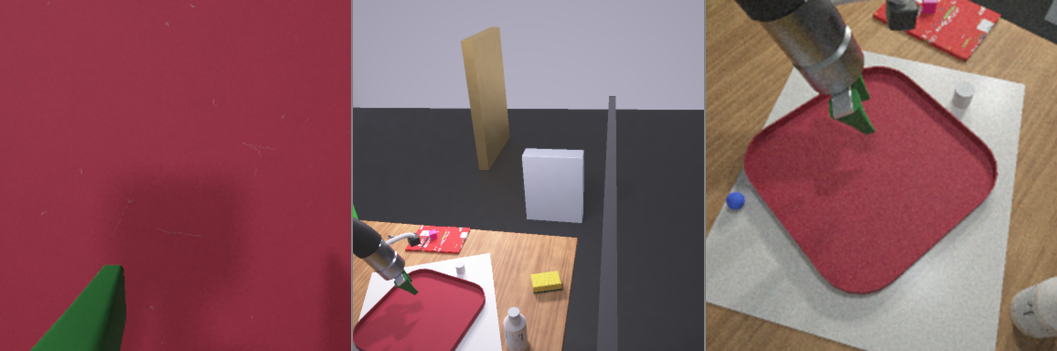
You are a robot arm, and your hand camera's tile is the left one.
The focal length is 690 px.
In the real scene, the spot at [66, 141] and the tray at [244, 122] are separated by 6 cm, point to point.
Looking through the camera, the tray at [244, 122] is about 22 cm away.
Measured from the camera, the spot at [238, 245] is 23 cm away.
